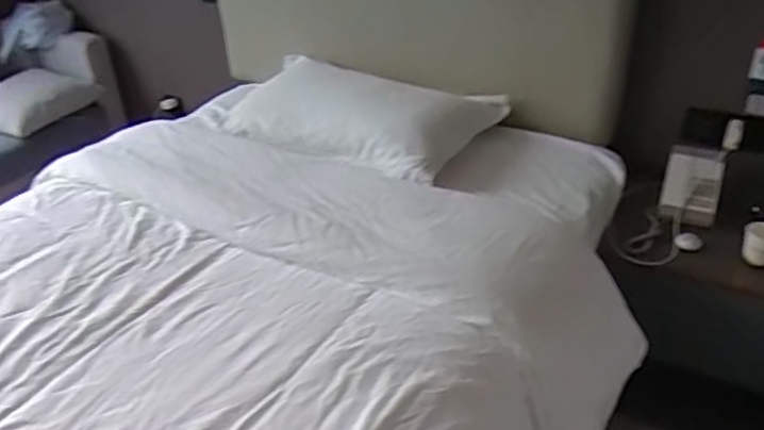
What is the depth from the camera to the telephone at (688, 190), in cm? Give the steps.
Edge pixels: (700, 147), (685, 224)
Physical size across the line of sight ~ 19.6 cm
Size in pixels = sqrt((700 - 685)**2 + (224 - 147)**2) = 78 px
Focal length ~ 640 px
Distance from the camera = focal length * physical size / size in pixels = 640 * 19.6 / 78 = 160.8 cm
